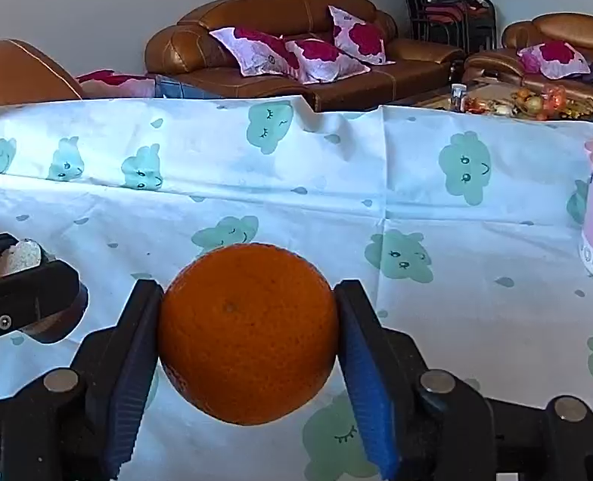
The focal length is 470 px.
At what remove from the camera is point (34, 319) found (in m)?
0.14

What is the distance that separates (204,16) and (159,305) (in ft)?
8.88

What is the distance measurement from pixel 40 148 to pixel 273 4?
2.68 m

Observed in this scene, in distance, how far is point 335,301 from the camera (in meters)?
0.11

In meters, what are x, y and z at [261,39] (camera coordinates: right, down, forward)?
(-0.173, -1.056, 2.284)

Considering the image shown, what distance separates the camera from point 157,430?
193mm

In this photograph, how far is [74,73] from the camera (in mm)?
2195

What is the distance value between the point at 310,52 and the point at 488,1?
221.9 centimetres

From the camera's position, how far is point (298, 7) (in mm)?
2815

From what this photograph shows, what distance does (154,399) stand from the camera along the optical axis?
20.9 cm

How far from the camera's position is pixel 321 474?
6.93 inches

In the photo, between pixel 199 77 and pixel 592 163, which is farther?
pixel 199 77

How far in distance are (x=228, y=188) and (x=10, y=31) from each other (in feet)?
7.32

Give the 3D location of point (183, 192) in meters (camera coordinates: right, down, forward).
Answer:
(-0.100, -0.041, 0.402)

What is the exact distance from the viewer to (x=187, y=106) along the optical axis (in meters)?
0.43

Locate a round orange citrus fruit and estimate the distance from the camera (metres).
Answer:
(246, 332), 0.100 metres

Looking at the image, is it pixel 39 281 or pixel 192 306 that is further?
pixel 39 281
